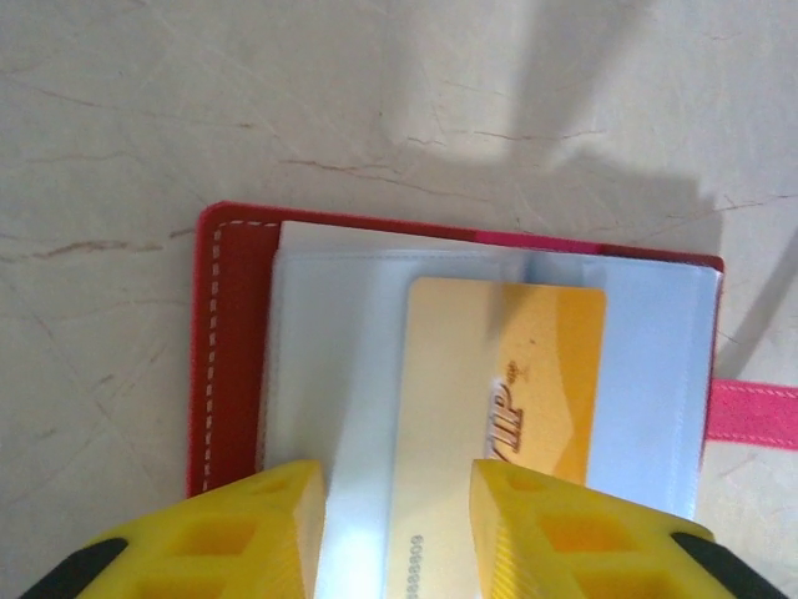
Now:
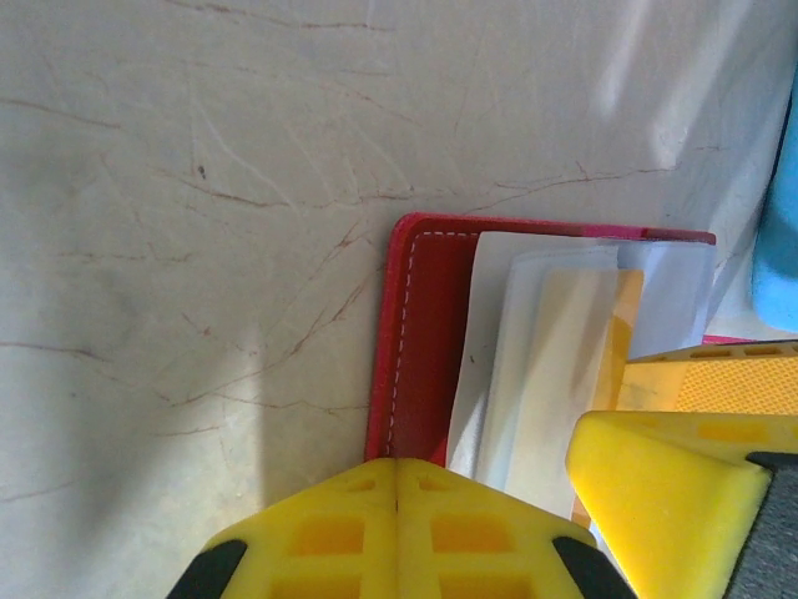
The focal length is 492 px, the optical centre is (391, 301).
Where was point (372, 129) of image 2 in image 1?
[594, 189]
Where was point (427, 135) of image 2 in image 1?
[624, 189]
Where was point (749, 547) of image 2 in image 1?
out of view
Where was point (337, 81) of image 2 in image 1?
[577, 165]
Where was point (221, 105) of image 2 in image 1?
[526, 185]
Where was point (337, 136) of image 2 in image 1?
[577, 195]
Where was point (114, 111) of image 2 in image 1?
[486, 193]
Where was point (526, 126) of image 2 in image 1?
[686, 175]
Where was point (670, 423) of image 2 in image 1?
moved
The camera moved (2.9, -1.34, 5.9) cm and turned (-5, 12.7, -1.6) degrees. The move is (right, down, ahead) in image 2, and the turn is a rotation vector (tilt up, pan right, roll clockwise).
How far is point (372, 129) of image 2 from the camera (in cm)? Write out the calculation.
Match in image 1: (594, 189)
Lens distortion: small
Without the rotation = (594, 189) rotated by (5, -12.7, 1.6) degrees = (482, 155)
Disparity in x = 482 - 372 = 110 px
Pixels from centre = 482 - 391 = 91 px
Depth = (focal length × move right - pixels from centre × move ahead) / disparity = (492 × 2.9 - 91 × 5.9) / 110 = (1426.8 - 536.9) / 110 = 889.9 / 110 = 8.1 cm
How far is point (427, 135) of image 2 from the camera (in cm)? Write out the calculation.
Match in image 1: (624, 189)
Lens distortion: small
Without the rotation = (624, 189) rotated by (5, -12.7, 1.6) degrees = (508, 158)
Disparity in x = 508 - 427 = 81 px
Pixels from centre = 508 - 391 = 117 px
Depth = (focal length × move right - pixels from centre × move ahead) / disparity = (492 × 2.9 - 117 × 5.9) / 81 = (1426.8 - 690.3) / 81 = 736.5 / 81 = 9.1 cm
